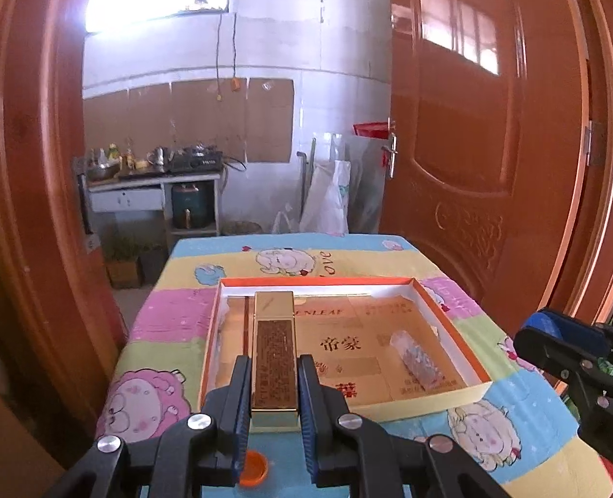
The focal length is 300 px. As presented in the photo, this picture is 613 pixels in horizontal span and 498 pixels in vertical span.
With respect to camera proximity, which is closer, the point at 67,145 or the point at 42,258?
the point at 42,258

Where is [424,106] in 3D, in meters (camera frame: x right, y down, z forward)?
(0.415, -0.503, 0.899)

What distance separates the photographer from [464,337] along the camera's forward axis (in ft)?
1.221

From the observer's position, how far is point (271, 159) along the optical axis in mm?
2160

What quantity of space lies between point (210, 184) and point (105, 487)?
1.822 m

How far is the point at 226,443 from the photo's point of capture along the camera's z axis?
6.6cm

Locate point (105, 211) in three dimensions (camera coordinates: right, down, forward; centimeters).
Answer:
(-122.1, -27.0, 152.5)

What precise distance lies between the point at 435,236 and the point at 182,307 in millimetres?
820

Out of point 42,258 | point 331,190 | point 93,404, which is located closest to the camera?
point 42,258

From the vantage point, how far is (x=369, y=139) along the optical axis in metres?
2.086

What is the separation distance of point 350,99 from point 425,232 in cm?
158.5

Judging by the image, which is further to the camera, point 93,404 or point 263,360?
point 93,404

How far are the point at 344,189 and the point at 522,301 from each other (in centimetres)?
120.6

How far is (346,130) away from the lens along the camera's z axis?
2.210 metres

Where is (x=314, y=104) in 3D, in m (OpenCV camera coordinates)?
(0.078, -1.100, 2.074)

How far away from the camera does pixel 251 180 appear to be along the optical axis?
7.023ft

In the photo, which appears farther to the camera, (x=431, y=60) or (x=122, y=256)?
(x=122, y=256)

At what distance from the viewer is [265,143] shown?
211.1 cm

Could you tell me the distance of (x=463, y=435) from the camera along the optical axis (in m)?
0.224

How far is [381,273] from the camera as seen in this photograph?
0.537 meters

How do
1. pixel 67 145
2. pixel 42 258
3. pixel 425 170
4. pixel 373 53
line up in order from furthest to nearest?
pixel 373 53, pixel 425 170, pixel 67 145, pixel 42 258

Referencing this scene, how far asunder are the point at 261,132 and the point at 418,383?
82.47 inches

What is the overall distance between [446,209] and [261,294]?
2.871ft
